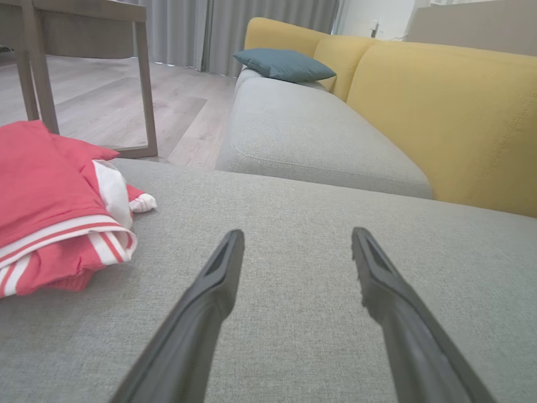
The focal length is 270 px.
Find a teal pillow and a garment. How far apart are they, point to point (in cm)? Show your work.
Teal pillow: pixel (281, 64), depth ~ 155.7 cm
Garment: pixel (10, 212), depth ~ 19.0 cm
Gap in the image plane ~ 86.4 cm
Depth gap = 155.7 - 19.0 = 136.7 cm
Total distance = sqrt(gap in the image plane**2 + depth gap**2) = sqrt(86.4**2 + 136.7**2) = 161.7 cm
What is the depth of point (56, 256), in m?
0.18
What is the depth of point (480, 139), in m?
0.65
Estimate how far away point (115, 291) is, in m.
0.21
